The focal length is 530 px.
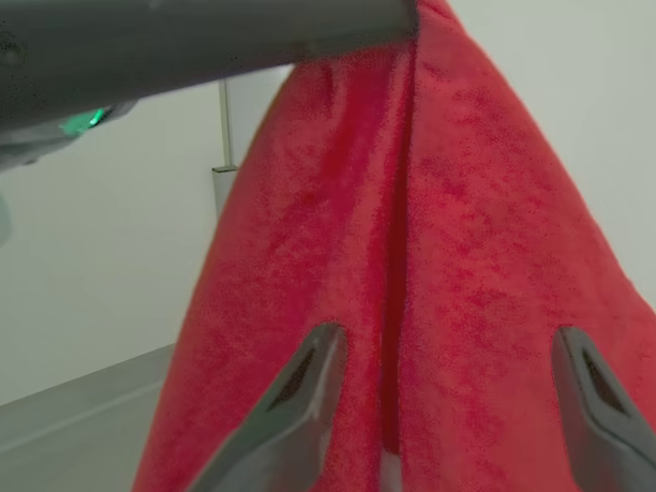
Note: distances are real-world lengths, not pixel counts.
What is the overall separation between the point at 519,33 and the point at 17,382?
0.81 meters

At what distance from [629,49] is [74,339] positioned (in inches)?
32.74

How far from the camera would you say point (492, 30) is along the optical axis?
686mm

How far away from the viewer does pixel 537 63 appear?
64.5cm

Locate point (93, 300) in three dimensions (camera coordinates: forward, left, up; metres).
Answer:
(0.874, 0.339, -0.085)

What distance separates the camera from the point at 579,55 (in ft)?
1.96

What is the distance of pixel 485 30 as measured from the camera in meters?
0.69

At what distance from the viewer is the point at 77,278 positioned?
33.92 inches

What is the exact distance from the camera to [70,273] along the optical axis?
2.760 ft

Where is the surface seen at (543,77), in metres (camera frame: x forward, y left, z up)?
(0.640, -0.266, 0.213)

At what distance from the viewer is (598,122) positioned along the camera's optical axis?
592 millimetres

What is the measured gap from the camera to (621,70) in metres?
0.56

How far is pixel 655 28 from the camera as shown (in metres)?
0.52

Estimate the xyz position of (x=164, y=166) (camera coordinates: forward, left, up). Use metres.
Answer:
(0.876, 0.234, 0.114)

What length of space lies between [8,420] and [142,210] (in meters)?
0.34
